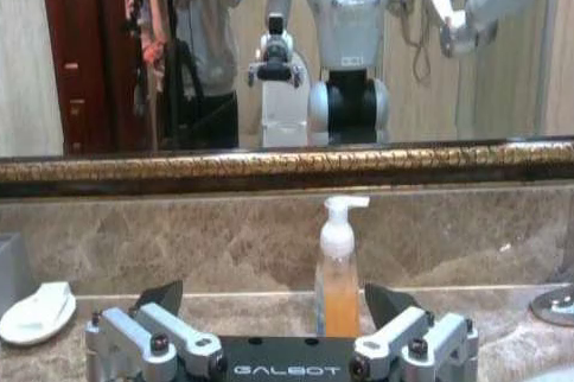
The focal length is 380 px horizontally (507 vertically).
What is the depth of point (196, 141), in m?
1.225
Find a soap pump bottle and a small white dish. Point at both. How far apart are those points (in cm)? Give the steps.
Soap pump bottle: at (336, 268), depth ≈ 39.1 cm
Small white dish: at (38, 318), depth ≈ 44.4 cm
Difference across the image ≈ 34.3 cm
Depth difference = 44.4 − 39.1 = 5.3 cm
Distance = √(difference across the image² + depth difference²) = √(34.3² + 5.3²) = 34.7 cm
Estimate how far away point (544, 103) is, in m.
1.754
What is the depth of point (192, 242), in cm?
49.3
